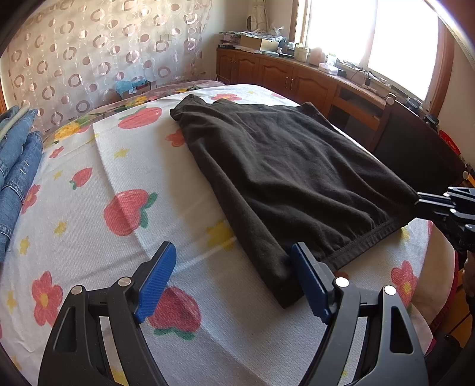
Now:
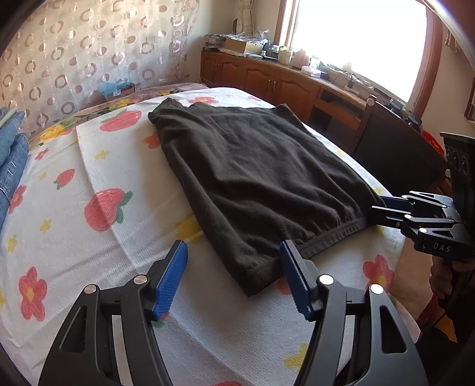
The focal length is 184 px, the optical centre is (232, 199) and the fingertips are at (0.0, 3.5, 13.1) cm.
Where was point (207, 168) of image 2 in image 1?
[239, 169]
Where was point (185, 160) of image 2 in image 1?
[216, 160]
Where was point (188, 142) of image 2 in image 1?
[216, 141]
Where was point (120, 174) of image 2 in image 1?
[143, 173]
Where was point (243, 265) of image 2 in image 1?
[283, 276]
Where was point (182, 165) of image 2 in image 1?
[214, 165]
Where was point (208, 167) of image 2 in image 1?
[240, 168]
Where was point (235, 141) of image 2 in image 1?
[264, 141]
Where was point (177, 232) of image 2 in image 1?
[209, 238]
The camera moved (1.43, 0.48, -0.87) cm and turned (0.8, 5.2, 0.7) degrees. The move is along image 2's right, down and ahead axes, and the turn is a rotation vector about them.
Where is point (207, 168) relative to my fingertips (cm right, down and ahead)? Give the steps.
Match in image 1: (239, 169)
Lens distortion: small
With the camera's turn undone = (239, 169) rotated by (-0.8, -5.2, -0.7) degrees = (222, 172)
Parallax in x = 222 - 207 = 15 px
Pixels from centre = 222 - 232 = -10 px
Depth = (focal length · move right - pixels from centre · move ahead) / parallax = (184 · 1.43 - (-10) · (-0.87)) / 15 = (263.12 - 8.7) / 15 = 254.42 / 15 = 17.0 cm
Right of the camera = (x - centre x) · depth / focal length = (207 - 232) · 17.0 / 184 = -2.3 cm
Down from the camera = (y - centre y) · depth / focal length = (168 - 199) · 17.0 / 184 = -2.9 cm
From the fingertips = (right, down, depth) - fingertips = (-2.3, -2.9, 17.0) - (0.0, 3.5, 13.1) = (-2.3, -6.4, 3.9) cm
Between the fingers? no
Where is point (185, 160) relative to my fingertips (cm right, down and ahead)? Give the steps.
Match in image 1: (216, 160)
Lens distortion: too large to triangulate
Estimated depth ≈ 17.9 cm
Right of the camera ≈ -4.8 cm
Down from the camera ≈ -4.0 cm
From the fingertips = (right, down, depth) - fingertips = (-4.8, -4.0, 17.9) - (0.0, 3.5, 13.1) = (-4.8, -7.5, 4.8) cm
Between the fingers? no
